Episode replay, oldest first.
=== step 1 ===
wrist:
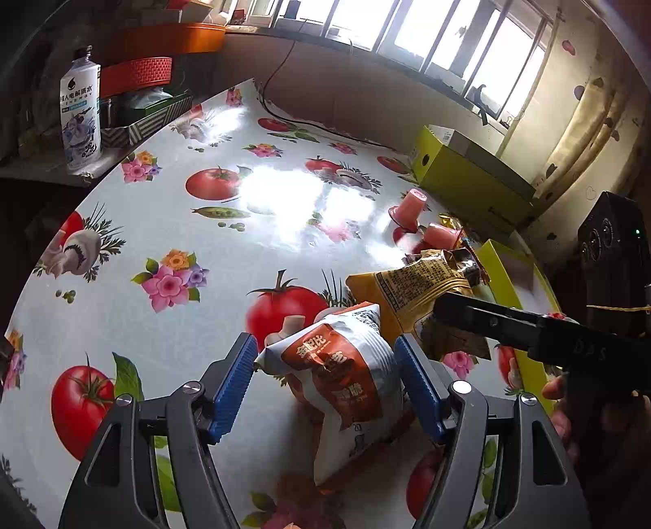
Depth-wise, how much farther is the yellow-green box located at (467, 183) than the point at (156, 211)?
20.5 cm

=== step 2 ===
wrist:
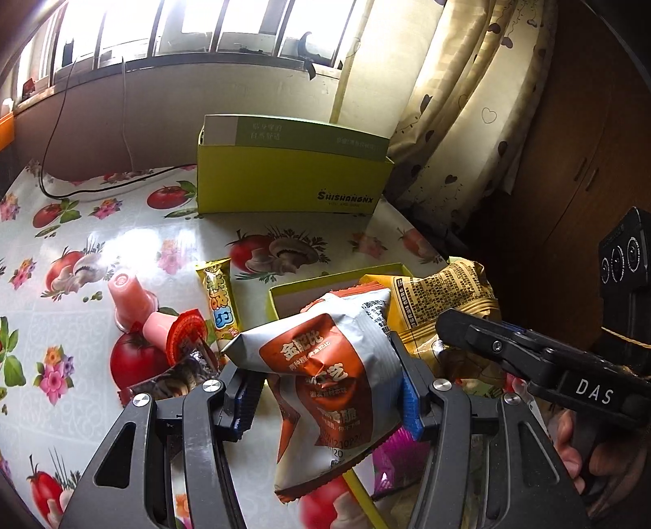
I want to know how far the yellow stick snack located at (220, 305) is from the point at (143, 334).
7.7 cm

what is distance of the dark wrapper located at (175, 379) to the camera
13.5 cm

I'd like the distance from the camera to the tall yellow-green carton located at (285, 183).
30.7 cm

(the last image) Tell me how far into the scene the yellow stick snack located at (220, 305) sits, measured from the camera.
18.6 cm

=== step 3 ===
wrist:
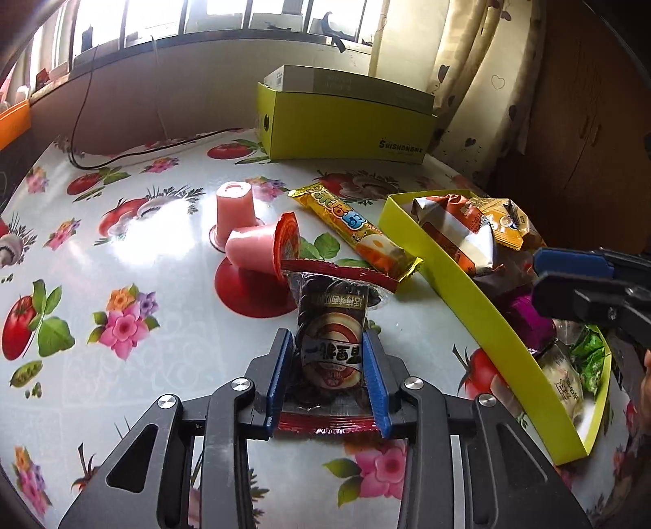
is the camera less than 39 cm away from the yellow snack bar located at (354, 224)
yes

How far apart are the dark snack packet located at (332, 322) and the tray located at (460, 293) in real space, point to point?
10.2 cm

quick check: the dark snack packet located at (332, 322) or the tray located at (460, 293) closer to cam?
the dark snack packet

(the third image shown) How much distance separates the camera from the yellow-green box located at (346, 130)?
30.6 cm

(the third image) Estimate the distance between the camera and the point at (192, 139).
33.8 cm

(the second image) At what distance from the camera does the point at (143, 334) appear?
16.6 cm

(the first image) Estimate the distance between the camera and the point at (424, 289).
16.1 cm

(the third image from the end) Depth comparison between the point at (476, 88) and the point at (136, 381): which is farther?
the point at (476, 88)

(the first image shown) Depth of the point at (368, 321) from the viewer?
12.8 cm

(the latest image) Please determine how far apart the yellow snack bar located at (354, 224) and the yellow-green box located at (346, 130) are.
19.8 cm

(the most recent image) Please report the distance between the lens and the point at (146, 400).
9.6 cm

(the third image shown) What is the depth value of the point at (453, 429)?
6.2 cm

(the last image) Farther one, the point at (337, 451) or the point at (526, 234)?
the point at (526, 234)

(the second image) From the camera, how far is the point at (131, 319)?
16.1 cm

